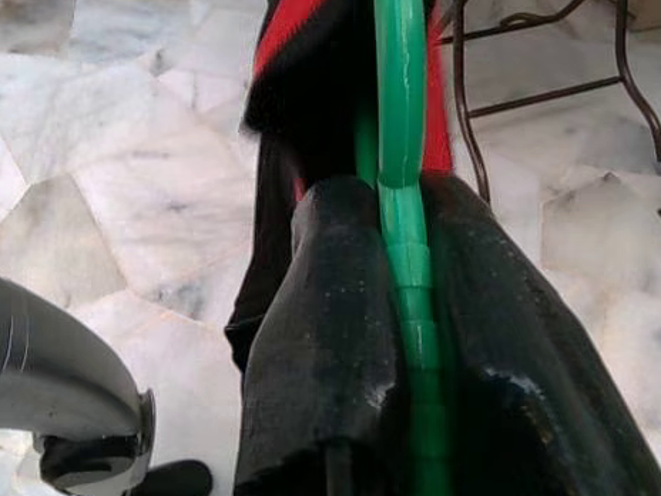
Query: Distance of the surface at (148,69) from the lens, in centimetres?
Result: 136.0 centimetres
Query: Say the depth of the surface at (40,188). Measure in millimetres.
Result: 1118 millimetres
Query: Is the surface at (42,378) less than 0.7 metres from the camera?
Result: yep
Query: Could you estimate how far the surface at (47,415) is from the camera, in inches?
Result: 14.6 inches
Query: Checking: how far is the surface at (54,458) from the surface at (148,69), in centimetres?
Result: 111.7 centimetres
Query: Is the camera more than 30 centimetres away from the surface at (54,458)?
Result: yep
